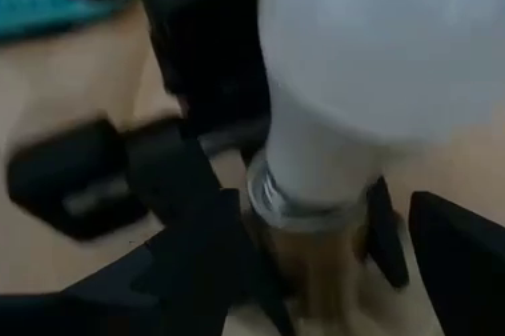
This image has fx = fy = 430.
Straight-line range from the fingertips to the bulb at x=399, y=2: 5.4 centimeters.
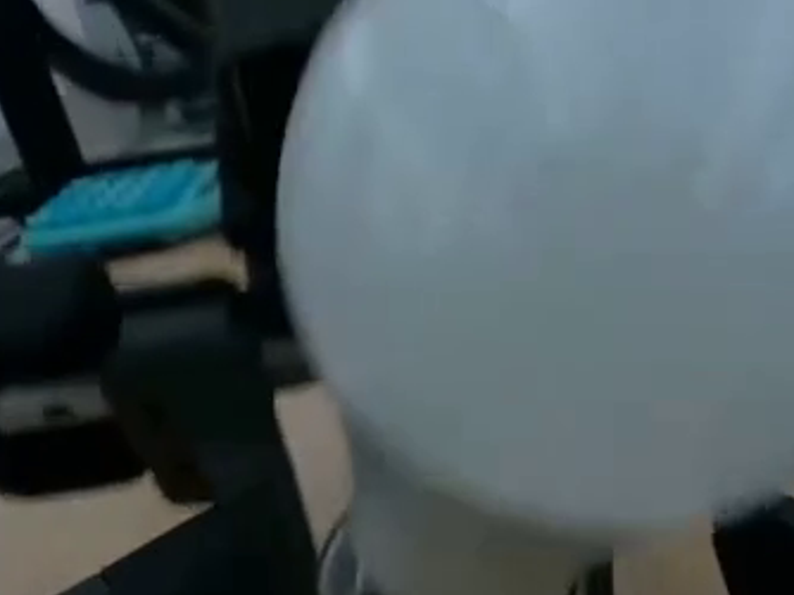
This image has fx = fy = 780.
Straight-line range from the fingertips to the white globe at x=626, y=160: 6.4 centimeters.
